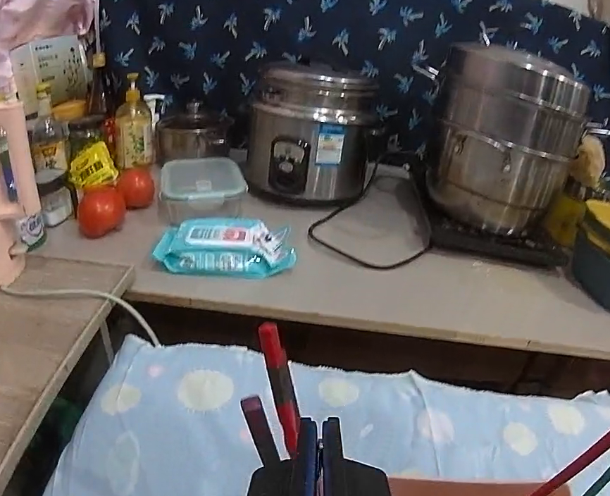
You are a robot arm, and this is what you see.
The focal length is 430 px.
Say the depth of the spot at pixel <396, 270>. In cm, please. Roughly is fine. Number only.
67

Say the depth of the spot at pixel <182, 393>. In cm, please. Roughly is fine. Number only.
43

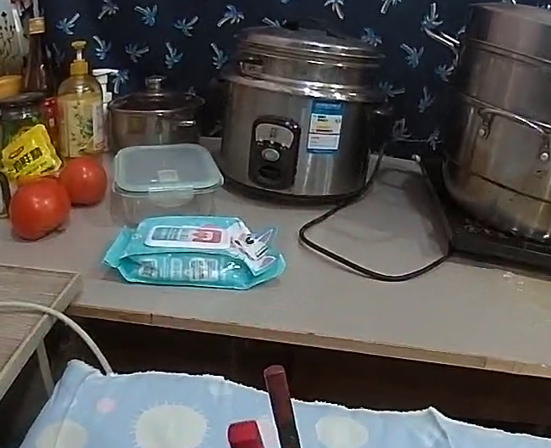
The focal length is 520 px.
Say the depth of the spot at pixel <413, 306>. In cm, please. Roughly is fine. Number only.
58

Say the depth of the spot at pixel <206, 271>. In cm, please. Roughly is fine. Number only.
58

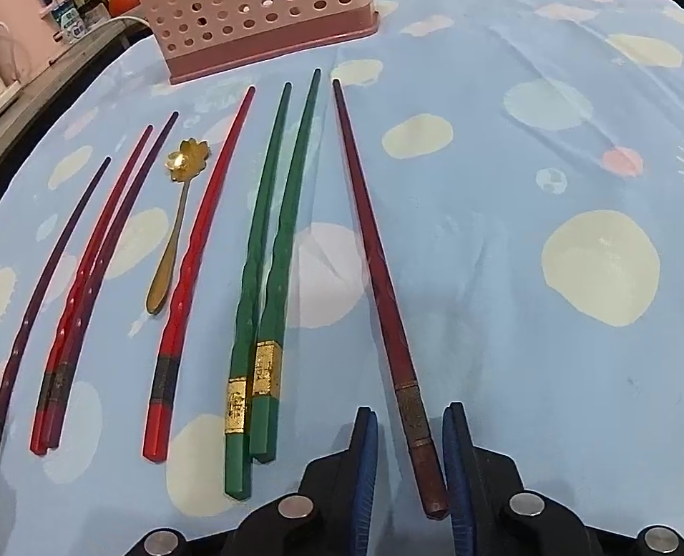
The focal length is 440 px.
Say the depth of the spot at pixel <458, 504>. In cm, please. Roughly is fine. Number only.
8

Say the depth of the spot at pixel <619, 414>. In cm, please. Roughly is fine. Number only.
11

